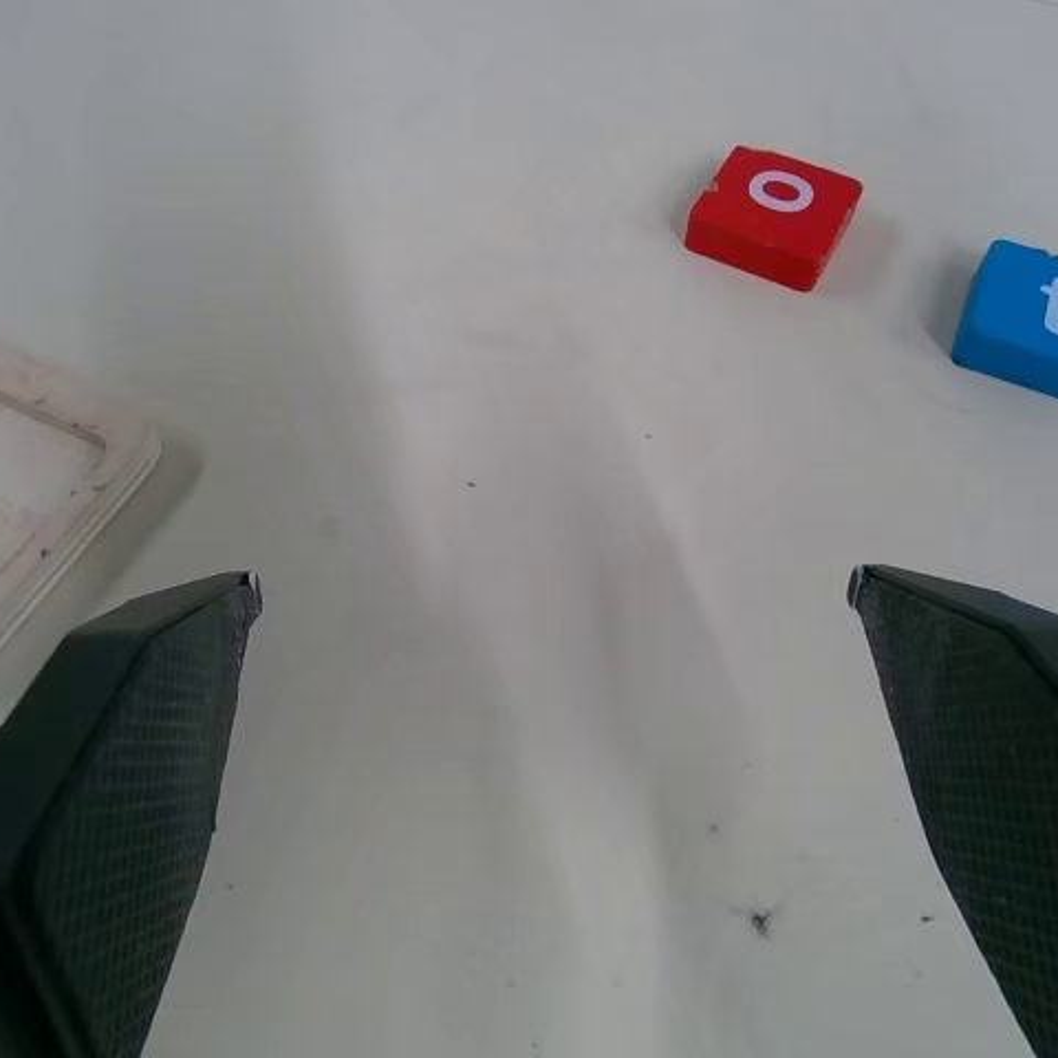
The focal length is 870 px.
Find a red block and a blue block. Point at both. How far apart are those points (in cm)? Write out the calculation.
Red block: pixel (776, 210), depth: about 18.7 cm
Blue block: pixel (1050, 325), depth: about 16.7 cm
Offset across the image: about 5.6 cm
Depth offset = 18.7 - 16.7 = 2.0 cm
Distance = sqrt(offset across the image^2 + depth offset^2) = sqrt(5.6^2 + 2.0^2) = 5.9 cm
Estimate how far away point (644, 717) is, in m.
0.137
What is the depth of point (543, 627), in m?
0.146
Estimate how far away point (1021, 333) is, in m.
0.167
